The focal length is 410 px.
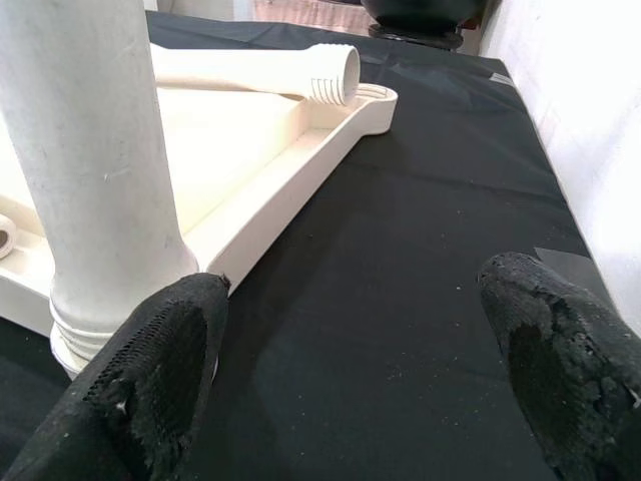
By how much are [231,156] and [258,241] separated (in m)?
0.10

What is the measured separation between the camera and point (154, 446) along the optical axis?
2.53 inches

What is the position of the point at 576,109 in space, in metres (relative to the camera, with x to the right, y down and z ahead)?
(0.243, -0.123, 0.388)

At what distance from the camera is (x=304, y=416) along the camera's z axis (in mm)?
181

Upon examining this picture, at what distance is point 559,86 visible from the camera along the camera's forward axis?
449mm

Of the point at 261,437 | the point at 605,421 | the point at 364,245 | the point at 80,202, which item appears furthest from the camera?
the point at 364,245

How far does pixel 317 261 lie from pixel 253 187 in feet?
0.30

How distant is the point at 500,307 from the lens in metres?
0.09

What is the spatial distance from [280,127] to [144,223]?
25.4 cm

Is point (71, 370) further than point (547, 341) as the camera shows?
Yes

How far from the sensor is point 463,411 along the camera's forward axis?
0.19 m

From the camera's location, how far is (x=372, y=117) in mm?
403

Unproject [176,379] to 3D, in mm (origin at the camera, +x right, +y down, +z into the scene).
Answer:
(-25, 24, 70)

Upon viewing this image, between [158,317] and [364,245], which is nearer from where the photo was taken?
[158,317]

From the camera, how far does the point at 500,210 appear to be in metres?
0.34

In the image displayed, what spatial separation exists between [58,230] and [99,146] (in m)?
0.03

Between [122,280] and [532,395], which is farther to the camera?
[122,280]

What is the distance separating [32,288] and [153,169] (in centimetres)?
9.6

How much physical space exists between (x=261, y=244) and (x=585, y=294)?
19.0 centimetres

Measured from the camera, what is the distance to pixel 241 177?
1.030 ft

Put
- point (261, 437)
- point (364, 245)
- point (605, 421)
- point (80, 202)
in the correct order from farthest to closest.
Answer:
point (364, 245) > point (261, 437) > point (80, 202) > point (605, 421)

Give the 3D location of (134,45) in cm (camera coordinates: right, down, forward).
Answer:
(-4.5, -4.7, 9.8)

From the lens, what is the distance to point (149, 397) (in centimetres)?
6.3
